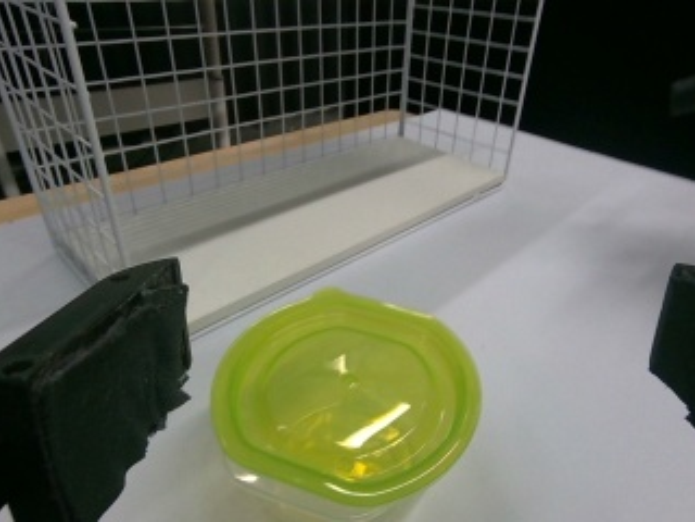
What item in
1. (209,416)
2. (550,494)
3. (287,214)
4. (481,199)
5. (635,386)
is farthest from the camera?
(481,199)

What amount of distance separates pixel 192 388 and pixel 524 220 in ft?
1.092

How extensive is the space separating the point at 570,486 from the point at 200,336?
0.222 m

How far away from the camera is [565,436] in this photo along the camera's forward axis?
24.2 cm

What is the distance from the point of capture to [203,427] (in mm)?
244

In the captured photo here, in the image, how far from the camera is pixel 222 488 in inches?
8.52

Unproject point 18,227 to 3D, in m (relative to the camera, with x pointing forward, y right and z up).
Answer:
(0.389, -0.261, 0.027)

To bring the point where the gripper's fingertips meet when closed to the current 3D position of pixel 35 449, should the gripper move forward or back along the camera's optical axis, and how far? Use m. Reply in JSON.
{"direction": "back", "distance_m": 0.056}

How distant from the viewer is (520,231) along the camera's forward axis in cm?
43.0

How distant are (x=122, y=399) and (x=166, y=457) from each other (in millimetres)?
182

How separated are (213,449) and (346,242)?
0.188 m

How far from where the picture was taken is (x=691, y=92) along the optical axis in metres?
0.331

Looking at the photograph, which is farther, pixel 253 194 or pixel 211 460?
pixel 253 194

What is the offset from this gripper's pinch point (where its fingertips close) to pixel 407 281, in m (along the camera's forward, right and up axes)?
(0.243, 0.029, -0.008)

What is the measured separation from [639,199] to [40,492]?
575 millimetres

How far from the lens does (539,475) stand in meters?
0.223

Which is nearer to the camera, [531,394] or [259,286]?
[531,394]

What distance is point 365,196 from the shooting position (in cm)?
44.2

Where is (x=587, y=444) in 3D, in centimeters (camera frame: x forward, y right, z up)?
(23.8, 12.6, -9.6)

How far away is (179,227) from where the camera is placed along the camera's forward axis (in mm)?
382

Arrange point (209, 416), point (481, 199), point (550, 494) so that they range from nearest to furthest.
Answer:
point (550, 494) → point (209, 416) → point (481, 199)

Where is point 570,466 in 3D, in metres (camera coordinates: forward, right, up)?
(0.227, 0.111, -0.102)

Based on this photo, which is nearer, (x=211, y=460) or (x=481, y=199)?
(x=211, y=460)

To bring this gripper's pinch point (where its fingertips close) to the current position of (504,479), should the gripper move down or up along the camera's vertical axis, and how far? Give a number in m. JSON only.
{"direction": "down", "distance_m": 0.097}

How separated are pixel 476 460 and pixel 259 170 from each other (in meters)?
0.350

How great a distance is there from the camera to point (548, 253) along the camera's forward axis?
397 mm

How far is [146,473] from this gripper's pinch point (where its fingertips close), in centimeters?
17.9
